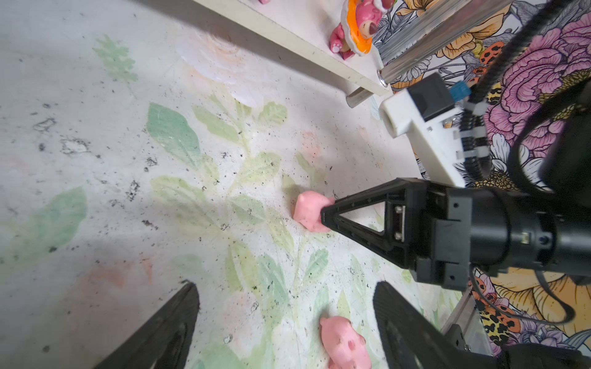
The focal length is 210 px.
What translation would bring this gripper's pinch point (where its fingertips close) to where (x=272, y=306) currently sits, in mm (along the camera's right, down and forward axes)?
(-12, 47, 74)

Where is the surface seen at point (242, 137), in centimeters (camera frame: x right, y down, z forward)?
(-4.4, -3.7, 20.1)

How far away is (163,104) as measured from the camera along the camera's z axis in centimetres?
16.0

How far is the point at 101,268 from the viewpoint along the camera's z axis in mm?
111

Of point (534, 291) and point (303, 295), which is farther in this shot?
point (534, 291)

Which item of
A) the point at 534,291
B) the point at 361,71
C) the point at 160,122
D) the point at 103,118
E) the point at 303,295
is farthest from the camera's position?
the point at 534,291

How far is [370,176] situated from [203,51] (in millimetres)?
296

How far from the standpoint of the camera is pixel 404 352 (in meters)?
0.079

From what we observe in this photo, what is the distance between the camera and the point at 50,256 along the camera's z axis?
101mm

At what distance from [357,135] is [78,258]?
37.4 centimetres

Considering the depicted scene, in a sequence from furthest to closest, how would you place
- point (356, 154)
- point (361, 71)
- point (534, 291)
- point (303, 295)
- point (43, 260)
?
point (534, 291) > point (356, 154) > point (361, 71) > point (303, 295) > point (43, 260)

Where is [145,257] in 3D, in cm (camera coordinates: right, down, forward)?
(-8.6, 4.5, 12.5)

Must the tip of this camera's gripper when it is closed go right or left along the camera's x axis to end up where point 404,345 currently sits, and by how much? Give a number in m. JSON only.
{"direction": "right", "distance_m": 0.044}

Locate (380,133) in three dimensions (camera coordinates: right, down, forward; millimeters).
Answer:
(204, -90, 458)

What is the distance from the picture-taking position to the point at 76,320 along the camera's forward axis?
3.94 inches

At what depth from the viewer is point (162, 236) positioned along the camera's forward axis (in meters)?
0.134

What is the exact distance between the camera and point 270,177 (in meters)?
0.209

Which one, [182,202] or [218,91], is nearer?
[182,202]

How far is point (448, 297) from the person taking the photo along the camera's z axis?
1.394 ft

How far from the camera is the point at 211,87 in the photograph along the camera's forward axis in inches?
7.67

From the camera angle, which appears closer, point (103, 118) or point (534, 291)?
point (103, 118)

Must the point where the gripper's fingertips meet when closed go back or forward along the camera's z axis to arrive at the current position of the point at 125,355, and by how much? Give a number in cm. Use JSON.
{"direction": "back", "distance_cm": 3.6}

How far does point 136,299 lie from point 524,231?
25.4 centimetres

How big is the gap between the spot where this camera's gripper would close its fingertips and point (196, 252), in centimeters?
8.0

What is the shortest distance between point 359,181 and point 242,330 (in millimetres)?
252

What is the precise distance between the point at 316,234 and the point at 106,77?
8.47 inches

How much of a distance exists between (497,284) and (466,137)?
0.589 meters
